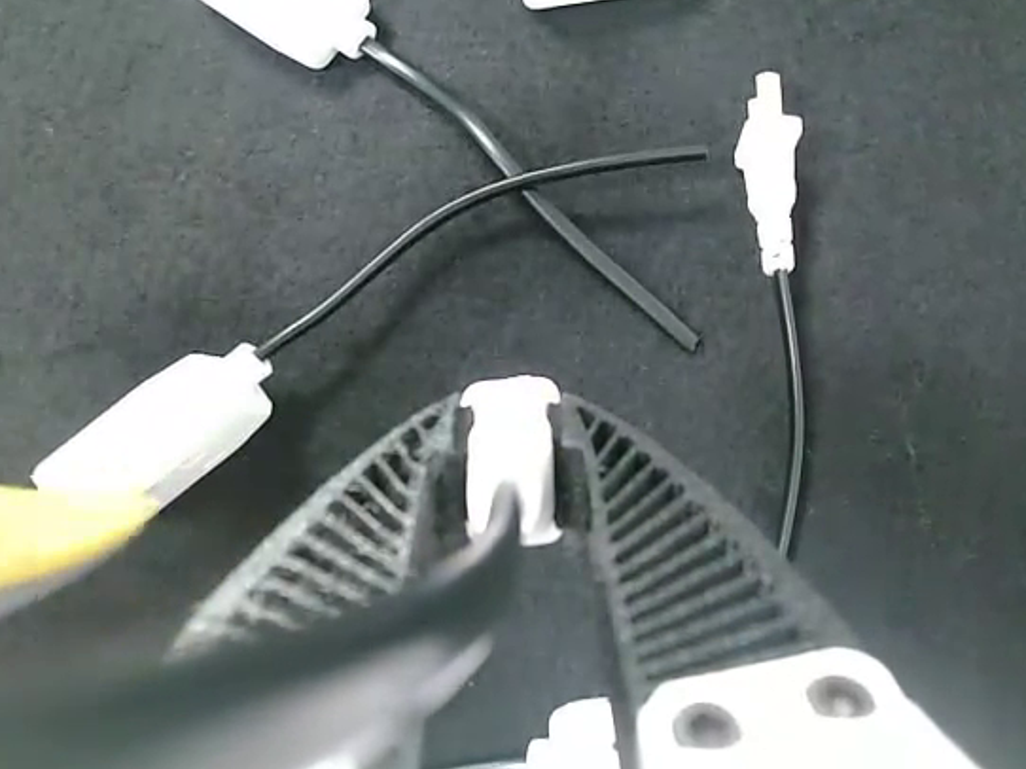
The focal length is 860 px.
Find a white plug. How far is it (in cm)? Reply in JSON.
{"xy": [765, 154], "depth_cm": 22.6}
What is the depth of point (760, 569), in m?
0.093
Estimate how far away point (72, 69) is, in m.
0.263
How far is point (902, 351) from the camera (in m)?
0.223
